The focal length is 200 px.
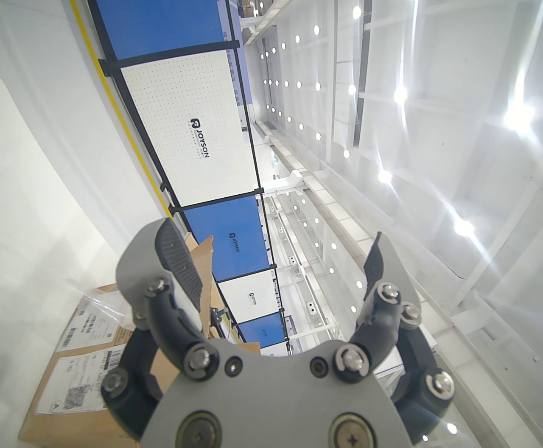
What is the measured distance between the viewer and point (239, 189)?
263.1 cm

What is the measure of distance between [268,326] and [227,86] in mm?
4473

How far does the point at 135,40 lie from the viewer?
5.155 ft

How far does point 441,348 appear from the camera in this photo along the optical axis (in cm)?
452.4

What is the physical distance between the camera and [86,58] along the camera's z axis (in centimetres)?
139.4

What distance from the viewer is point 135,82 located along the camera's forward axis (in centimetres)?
175.3

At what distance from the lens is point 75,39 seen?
127.2cm

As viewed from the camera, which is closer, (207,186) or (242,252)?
(207,186)

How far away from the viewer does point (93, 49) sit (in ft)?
4.860

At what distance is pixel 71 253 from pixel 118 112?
2.060 meters

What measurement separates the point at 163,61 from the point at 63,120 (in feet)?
3.477

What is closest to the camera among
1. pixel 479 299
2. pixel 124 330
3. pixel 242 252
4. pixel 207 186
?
pixel 124 330

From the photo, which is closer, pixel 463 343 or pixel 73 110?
pixel 73 110

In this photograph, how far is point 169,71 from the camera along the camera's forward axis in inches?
69.85

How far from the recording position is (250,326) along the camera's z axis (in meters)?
4.338

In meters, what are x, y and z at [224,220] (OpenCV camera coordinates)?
(-0.736, -0.046, 2.846)

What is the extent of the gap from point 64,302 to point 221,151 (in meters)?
2.223

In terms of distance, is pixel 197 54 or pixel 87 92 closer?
pixel 87 92

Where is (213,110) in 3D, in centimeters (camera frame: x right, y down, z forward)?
(-65.5, -116.3, 204.3)

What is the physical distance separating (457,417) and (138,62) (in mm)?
8026

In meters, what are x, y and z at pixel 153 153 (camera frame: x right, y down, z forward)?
(-1.332, -0.761, 2.140)

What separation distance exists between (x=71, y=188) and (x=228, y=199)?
65.68 inches

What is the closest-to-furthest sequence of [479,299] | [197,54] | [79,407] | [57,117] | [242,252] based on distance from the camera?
[79,407] → [57,117] → [197,54] → [242,252] → [479,299]
